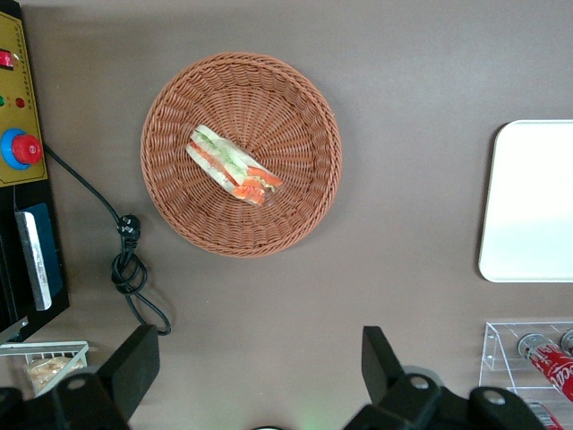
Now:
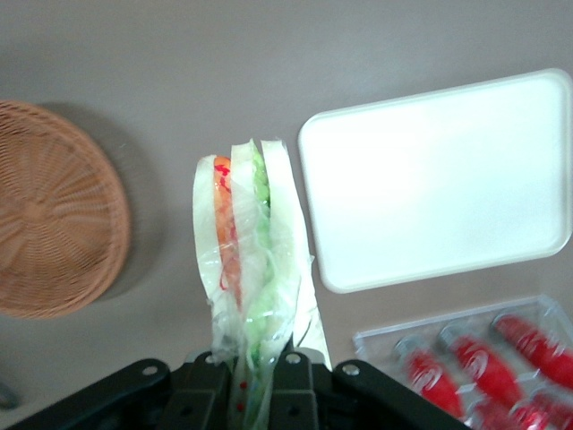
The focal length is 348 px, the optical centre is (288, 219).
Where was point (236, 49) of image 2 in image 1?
[463, 47]
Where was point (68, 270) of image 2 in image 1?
[256, 217]
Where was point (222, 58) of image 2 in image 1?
[448, 53]
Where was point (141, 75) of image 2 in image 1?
[372, 54]
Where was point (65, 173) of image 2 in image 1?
[282, 129]
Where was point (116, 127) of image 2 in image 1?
[335, 96]
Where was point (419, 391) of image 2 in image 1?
[560, 385]
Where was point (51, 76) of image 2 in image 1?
[291, 39]
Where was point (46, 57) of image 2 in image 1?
[291, 22]
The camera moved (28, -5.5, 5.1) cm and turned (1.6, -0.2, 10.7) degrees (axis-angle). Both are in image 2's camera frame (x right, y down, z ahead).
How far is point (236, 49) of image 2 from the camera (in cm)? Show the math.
Same point in image 1: (463, 47)
Lens distortion: small
With the camera's turn undone = (463, 47) rotated by (-1.6, 0.2, -10.7) degrees = (428, 30)
Disparity in x = 428 − 236 = 192 px
Pixels from centre = 428 − 288 = 140 px
Depth = (focal length × move right − pixels from centre × move ahead) / disparity = (348 × 28 − 140 × 5.1) / 192 = (9744 − 714) / 192 = 9030 / 192 = 47.0 cm
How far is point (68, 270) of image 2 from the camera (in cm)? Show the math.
Same point in image 1: (256, 217)
Lens distortion: small
With the camera's turn undone = (256, 217) rotated by (-1.6, 0.2, -10.7) degrees = (258, 233)
Disparity in x = 258 − 68 = 190 px
Pixels from centre = 258 − 288 = -30 px
Depth = (focal length × move right − pixels from centre × move ahead) / disparity = (348 × 28 − (-30) × 5.1) / 190 = (9744 − (-153)) / 190 = 9897 / 190 = 52.1 cm
